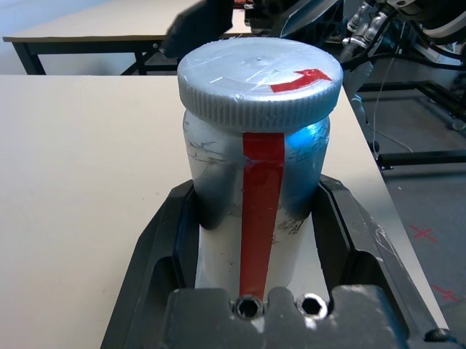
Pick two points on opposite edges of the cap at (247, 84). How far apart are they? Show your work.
Real span ≈ 4.8 cm
Opposite edges: (178, 84), (341, 84)
Span in pixels = 341 − 178 = 163 px
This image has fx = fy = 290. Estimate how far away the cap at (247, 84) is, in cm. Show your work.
Distance from the camera = focal length × real span ÷ span in pixels = 290 × 4.8 ÷ 163 = 8.5 cm
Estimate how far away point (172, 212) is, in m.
0.096
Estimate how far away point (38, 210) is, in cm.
30.7
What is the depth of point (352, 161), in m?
0.382
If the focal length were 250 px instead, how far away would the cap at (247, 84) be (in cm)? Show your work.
Distance from the camera = focal length × real span ÷ span in pixels = 250 × 4.8 ÷ 163 = 7.4 cm
